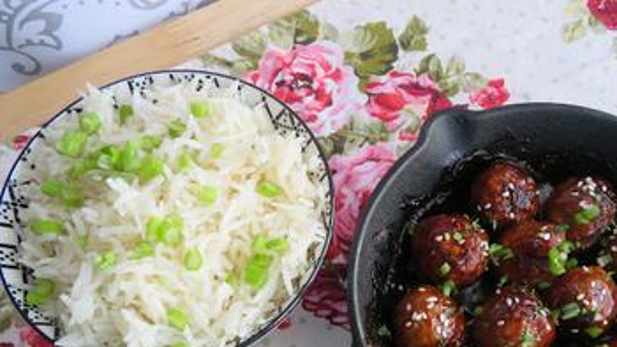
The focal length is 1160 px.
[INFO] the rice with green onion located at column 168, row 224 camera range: 47.1 centimeters
